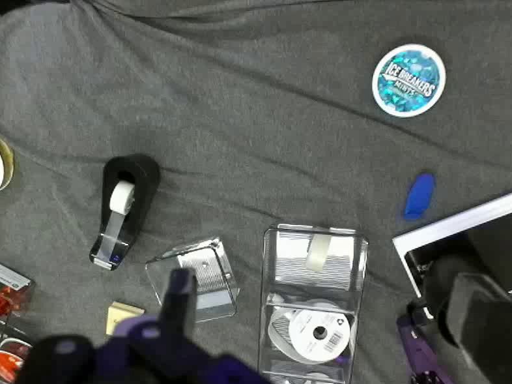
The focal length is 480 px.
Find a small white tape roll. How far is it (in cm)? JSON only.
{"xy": [122, 199], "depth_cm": 62.1}
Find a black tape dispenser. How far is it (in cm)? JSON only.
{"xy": [130, 171], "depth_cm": 60.6}
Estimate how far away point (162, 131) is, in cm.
64.0
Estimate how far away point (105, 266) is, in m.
0.656
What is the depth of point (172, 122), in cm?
63.2
